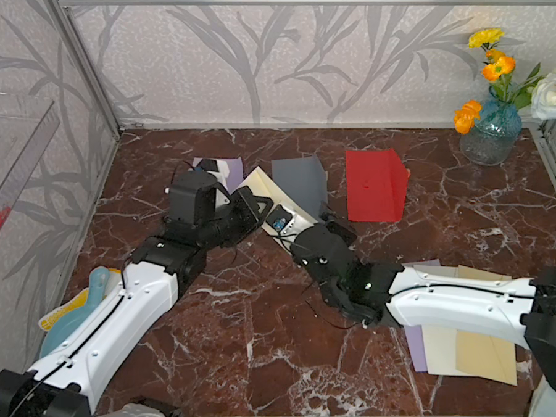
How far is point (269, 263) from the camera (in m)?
0.98
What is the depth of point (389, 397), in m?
0.81
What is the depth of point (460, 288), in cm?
54.2
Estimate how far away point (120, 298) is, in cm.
51.9
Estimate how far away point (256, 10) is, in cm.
101.3
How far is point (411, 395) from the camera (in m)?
0.81
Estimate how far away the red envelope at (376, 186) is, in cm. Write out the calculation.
Physical size: about 14.7 cm
Edges: (346, 188), (407, 185)
Size in the image = sqrt((407 - 346)^2 + (188 - 185)^2) = 61 px
Focal length: about 450 px
Depth = focal length * physical size / size in the image = 450 * 14.7 / 61 = 108.4 cm
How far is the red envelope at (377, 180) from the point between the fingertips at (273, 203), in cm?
37.9
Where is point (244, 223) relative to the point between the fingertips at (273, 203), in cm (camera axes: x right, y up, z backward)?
-3.9, -2.5, 9.2
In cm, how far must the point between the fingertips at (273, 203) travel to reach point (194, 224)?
21.9
